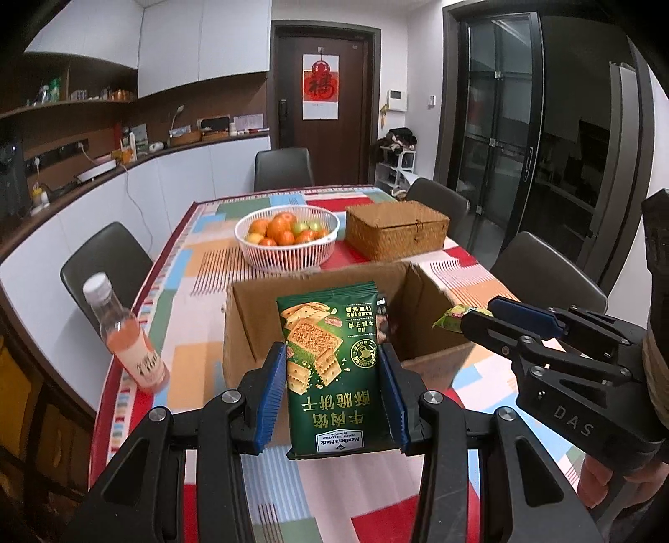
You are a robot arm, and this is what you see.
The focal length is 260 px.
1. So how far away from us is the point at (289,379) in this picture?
11.2 cm or so.
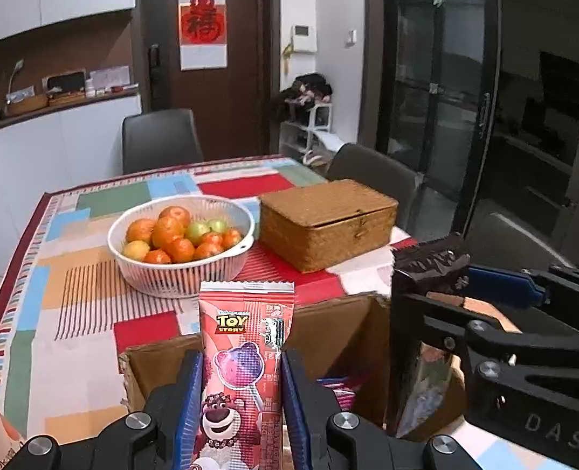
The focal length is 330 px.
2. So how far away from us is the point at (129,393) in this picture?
18.4 cm or so.
